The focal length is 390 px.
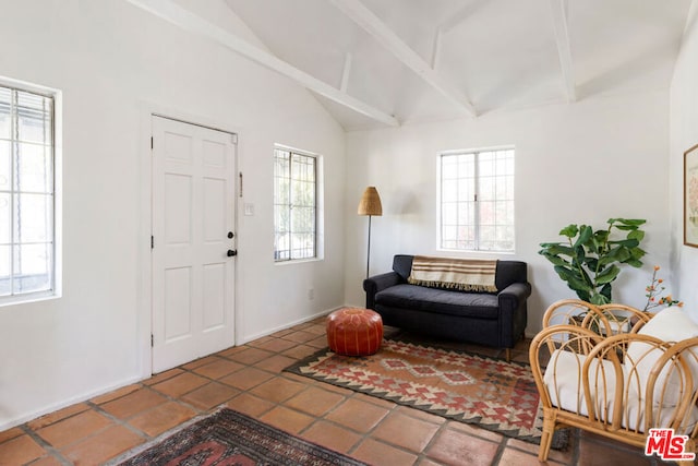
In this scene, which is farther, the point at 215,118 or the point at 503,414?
the point at 215,118

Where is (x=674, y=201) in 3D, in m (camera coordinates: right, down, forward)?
(2.69, -0.26, 3.22)

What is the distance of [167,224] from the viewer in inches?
124

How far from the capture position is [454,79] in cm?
390

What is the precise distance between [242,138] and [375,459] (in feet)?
9.60

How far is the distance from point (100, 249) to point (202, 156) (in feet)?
3.67

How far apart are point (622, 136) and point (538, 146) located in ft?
2.27

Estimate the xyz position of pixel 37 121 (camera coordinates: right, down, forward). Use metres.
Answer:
(-1.99, -0.71, 2.48)

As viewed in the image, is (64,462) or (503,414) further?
(503,414)

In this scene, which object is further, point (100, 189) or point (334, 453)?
point (100, 189)

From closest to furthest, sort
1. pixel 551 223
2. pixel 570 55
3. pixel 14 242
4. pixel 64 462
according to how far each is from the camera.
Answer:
1. pixel 64 462
2. pixel 14 242
3. pixel 570 55
4. pixel 551 223

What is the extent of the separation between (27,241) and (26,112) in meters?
0.81

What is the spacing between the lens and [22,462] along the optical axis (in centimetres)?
196

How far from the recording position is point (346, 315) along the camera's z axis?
135 inches

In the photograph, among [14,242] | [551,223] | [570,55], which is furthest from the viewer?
[551,223]

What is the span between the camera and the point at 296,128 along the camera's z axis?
4340mm

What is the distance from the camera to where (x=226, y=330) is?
362 centimetres

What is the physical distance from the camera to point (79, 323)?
2.59 meters

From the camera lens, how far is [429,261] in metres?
4.37

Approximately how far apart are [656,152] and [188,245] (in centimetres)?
415

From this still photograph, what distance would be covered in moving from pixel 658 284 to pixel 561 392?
2230mm

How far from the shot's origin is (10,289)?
2377 mm

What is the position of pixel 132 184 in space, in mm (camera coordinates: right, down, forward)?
(-1602, -355, 2879)
